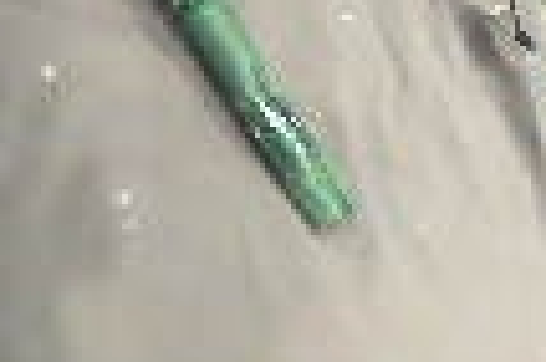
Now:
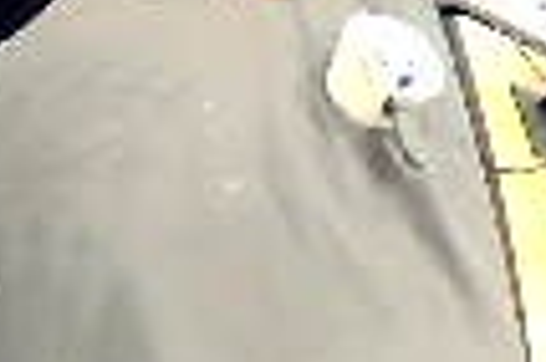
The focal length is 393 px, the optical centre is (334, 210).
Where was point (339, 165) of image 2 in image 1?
[444, 35]
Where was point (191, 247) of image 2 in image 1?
[300, 70]
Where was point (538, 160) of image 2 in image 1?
out of view
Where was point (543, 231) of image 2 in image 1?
out of view
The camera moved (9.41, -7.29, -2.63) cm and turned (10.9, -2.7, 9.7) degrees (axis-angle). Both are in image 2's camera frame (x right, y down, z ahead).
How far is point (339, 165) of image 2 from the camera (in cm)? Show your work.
Same point in image 1: (444, 35)
Lens distortion: too large to triangulate
Depth ~ 41.5 cm
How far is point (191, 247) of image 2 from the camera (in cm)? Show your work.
Same point in image 1: (300, 70)
Lens distortion: too large to triangulate
Depth ~ 31.2 cm
